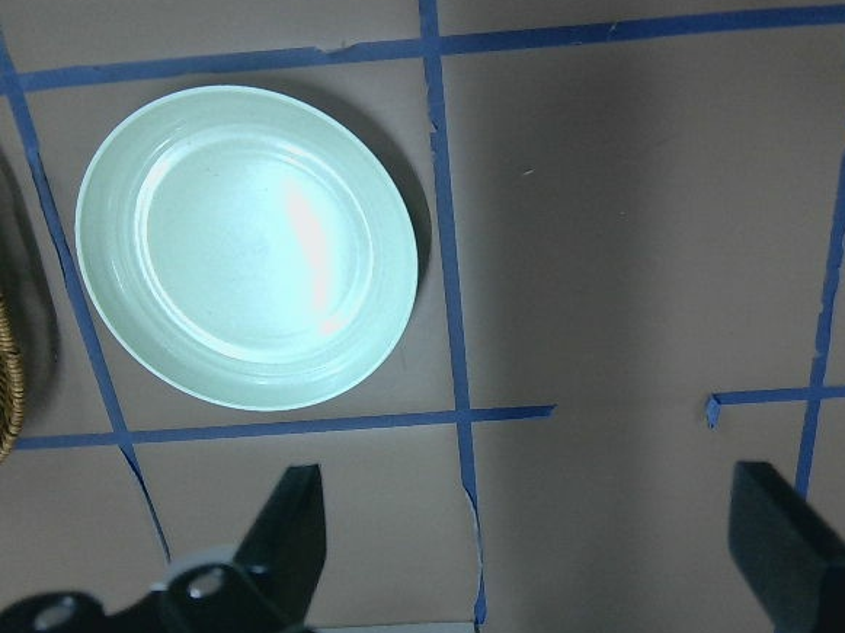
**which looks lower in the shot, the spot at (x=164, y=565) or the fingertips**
the spot at (x=164, y=565)

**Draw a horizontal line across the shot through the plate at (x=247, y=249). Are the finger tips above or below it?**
below

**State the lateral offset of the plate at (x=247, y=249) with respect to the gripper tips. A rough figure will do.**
left by 156 mm

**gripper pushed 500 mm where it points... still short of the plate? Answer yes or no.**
no

